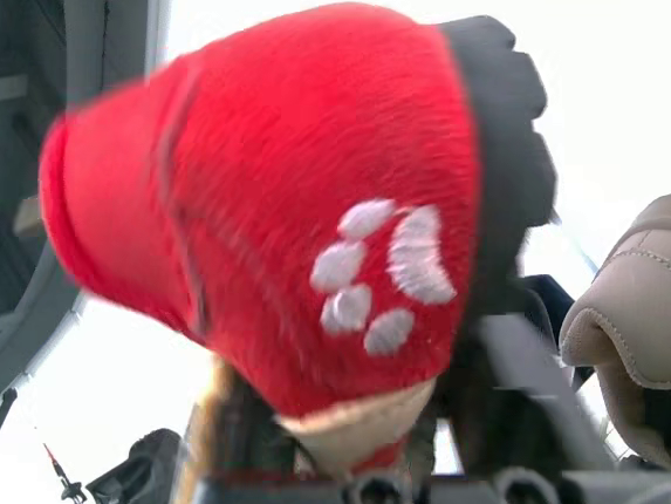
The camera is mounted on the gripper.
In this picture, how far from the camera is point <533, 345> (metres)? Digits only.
0.066

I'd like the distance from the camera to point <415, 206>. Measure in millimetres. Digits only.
53

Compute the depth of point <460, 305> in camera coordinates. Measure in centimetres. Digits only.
5.8

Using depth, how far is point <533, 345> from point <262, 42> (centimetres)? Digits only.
5.6

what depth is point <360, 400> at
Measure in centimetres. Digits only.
5.7

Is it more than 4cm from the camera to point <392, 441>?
Yep

